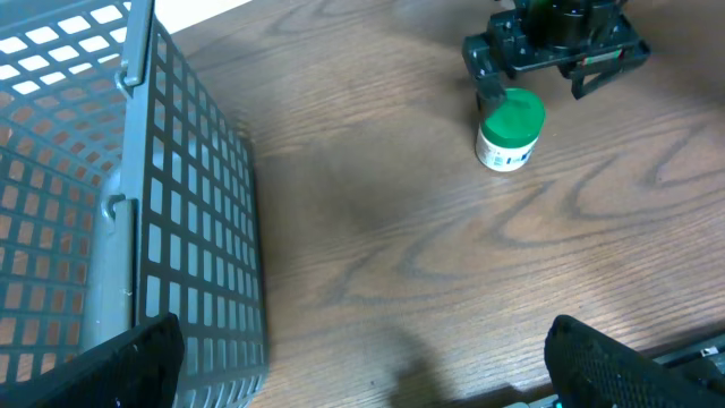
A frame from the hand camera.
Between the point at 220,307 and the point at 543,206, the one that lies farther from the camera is the point at 543,206.
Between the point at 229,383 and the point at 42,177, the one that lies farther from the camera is the point at 42,177.
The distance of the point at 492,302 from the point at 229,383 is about 0.28 meters.
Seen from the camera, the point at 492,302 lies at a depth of 0.41 meters.
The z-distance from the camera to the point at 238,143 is 0.47 meters.
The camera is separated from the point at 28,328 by 0.39 meters.
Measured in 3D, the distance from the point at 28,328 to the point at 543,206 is 0.59 meters.
